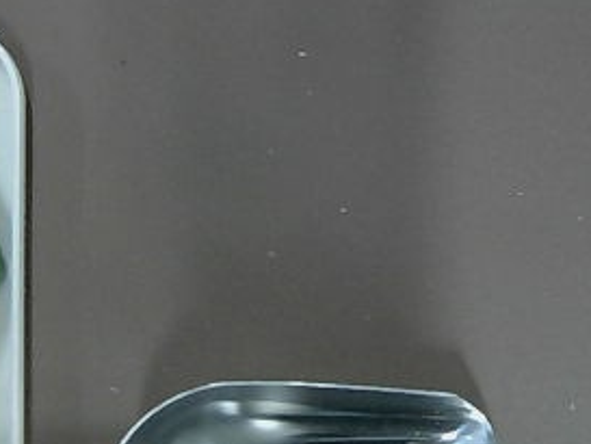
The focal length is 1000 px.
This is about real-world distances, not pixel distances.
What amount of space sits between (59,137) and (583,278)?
22.0 centimetres

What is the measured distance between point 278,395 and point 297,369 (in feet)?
0.092

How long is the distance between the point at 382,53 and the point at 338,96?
0.080 ft

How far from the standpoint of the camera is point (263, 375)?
1.335 feet

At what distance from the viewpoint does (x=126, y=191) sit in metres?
0.416

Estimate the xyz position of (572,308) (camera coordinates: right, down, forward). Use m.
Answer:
(0.107, 0.033, 0.380)

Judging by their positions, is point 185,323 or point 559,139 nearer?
point 559,139

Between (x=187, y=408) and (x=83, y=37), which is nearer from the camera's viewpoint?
(x=187, y=408)

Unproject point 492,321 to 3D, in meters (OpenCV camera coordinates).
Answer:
(0.077, 0.039, 0.387)

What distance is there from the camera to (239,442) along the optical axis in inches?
15.11

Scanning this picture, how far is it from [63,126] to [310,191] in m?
0.107

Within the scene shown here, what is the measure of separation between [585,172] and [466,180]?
0.046 m

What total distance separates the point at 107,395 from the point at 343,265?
0.366 ft

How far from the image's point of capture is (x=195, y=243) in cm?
41.1

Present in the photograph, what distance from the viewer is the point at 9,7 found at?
425mm

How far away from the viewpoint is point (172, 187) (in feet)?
1.352

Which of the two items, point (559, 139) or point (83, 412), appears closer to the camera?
point (559, 139)

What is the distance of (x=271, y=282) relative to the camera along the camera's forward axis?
40.5cm

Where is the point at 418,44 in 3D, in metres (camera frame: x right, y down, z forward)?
(0.049, -0.070, 0.390)

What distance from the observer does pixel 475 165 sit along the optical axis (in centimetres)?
38.6

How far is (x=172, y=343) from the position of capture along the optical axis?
414 millimetres
